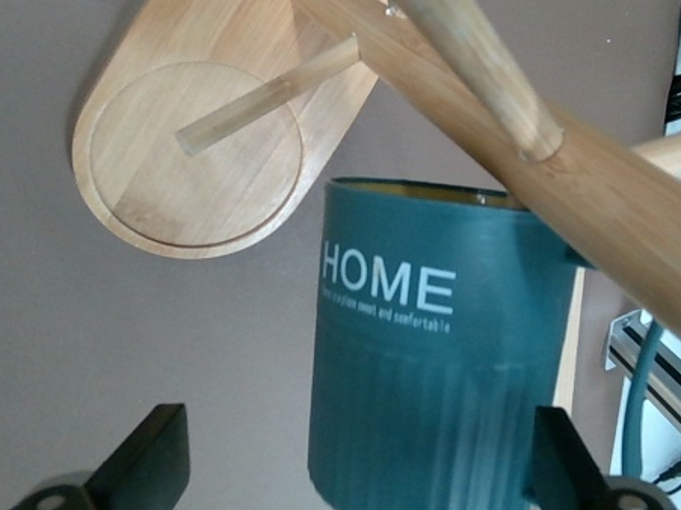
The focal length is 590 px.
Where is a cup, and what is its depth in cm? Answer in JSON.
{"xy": [431, 373], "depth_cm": 15.3}
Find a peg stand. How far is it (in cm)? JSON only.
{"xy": [198, 138], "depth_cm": 19.9}
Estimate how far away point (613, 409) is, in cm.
72.5
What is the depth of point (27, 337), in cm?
36.8
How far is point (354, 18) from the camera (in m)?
0.238
